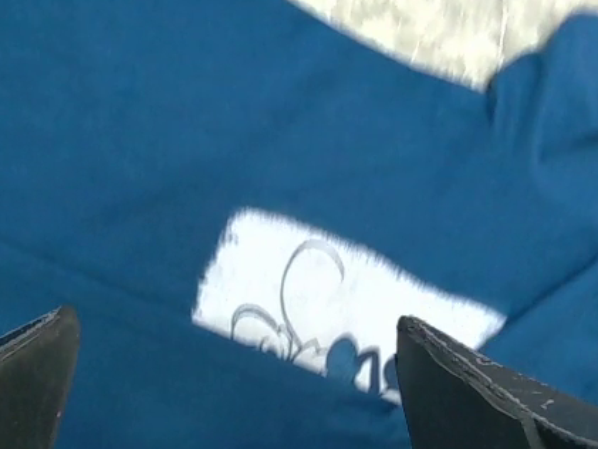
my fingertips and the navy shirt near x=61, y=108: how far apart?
Estimated at 0.154 m.

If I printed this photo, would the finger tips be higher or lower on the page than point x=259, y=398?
In the photo, the finger tips appear higher than point x=259, y=398.

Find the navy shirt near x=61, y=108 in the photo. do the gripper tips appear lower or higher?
The gripper tips are lower in the photo.

